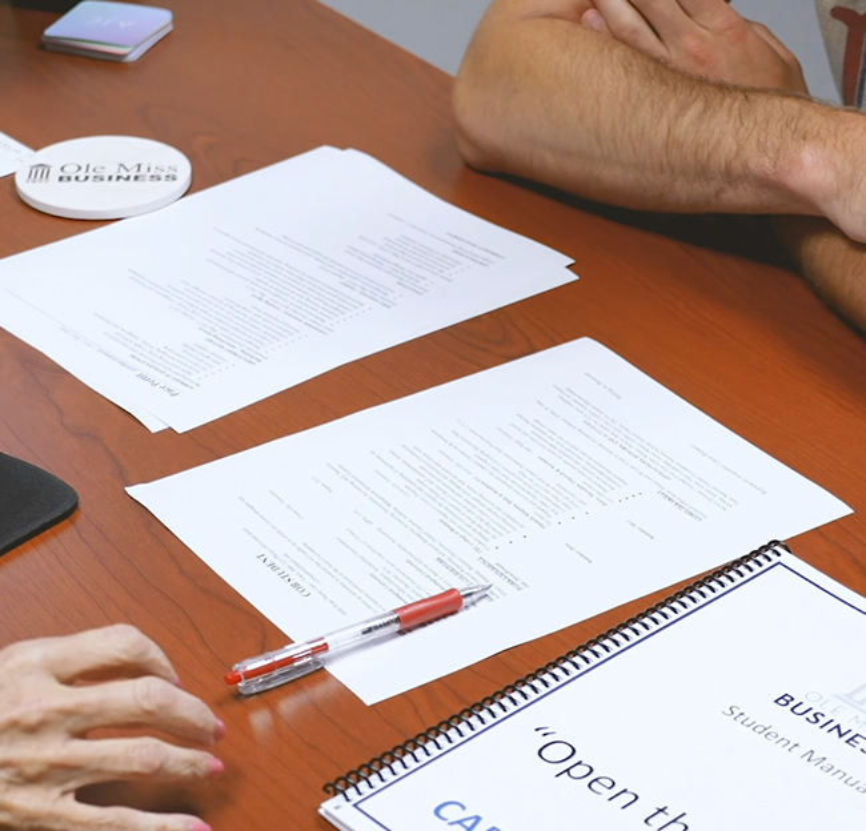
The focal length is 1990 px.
Could you tell me how far apart the pen rubber grip at (429, 609) and the white paper document at (486, 509) really are? Roughly is fine. Around 9 centimeters, point to point.
How far is the pen rubber grip from where the picture was taken? Roughly is fine. It's roughly 87 centimeters from the lens.
Estimate the distance between the camera and the red and white pen. Roughly is fine. 86 centimeters.
What distance is the round white coaster from the camera at? Roughly is fine. The round white coaster sits about 123 centimeters away.
Estimate the distance between the camera and the pen clip. Roughly is fine. Estimated at 85 centimeters.
